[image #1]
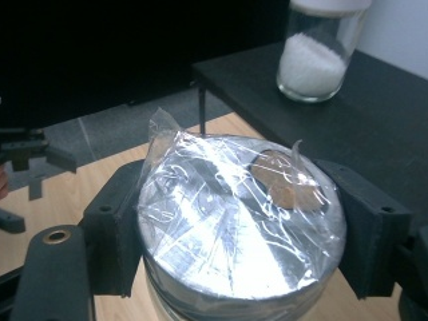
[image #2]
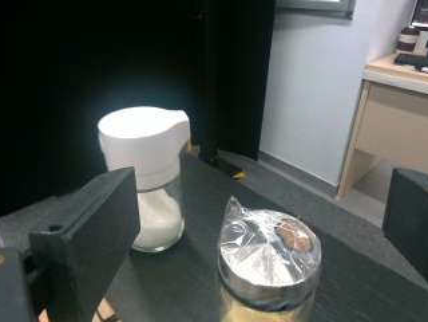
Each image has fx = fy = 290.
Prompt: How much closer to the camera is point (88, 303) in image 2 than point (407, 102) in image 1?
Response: 0.231 meters

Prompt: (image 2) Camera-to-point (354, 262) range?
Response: 0.260 meters

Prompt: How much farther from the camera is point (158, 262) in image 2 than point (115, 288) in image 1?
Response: 0.194 meters

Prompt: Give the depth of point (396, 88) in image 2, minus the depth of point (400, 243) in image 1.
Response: 1.240 meters

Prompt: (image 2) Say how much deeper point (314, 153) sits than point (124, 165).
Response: 1.568 meters

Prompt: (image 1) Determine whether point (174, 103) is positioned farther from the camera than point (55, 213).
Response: Yes

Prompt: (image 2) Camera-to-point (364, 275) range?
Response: 0.247 meters

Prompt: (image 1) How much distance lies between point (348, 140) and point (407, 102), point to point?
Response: 0.102 meters

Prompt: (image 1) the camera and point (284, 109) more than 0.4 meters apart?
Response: No

